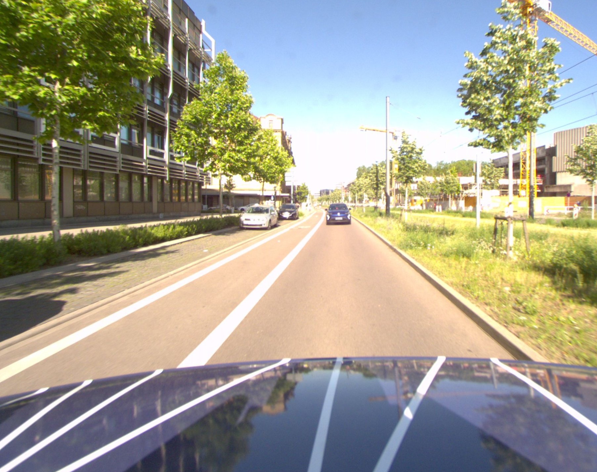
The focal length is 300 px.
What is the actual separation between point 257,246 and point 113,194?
15436 millimetres

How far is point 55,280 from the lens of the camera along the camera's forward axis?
7282 millimetres

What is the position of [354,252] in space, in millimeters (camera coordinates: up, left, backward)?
(-540, -1962, -10007)

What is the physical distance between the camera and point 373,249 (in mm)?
10396

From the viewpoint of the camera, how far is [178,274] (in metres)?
7.99

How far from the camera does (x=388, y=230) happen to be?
14218 millimetres

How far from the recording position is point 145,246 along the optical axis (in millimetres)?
11357

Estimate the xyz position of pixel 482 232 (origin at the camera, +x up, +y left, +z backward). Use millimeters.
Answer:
(125, -7028, -10570)

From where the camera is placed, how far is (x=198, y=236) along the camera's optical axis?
1504cm

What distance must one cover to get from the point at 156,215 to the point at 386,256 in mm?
22748

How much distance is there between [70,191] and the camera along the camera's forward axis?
755 inches

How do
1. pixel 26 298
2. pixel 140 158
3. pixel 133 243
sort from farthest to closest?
pixel 140 158 → pixel 133 243 → pixel 26 298

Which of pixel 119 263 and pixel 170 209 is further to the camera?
pixel 170 209

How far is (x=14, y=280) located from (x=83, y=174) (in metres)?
15.6

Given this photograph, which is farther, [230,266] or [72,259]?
[72,259]

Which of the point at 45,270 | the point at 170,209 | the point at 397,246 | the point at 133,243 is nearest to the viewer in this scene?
the point at 45,270

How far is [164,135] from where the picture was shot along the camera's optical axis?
1006 inches

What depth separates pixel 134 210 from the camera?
2410cm

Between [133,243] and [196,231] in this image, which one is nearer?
[133,243]

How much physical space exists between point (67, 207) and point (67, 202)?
0.29 m

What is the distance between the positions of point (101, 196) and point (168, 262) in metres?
15.4

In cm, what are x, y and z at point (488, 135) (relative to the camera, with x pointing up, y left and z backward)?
(239, -456, -642)

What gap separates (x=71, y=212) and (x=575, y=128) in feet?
266
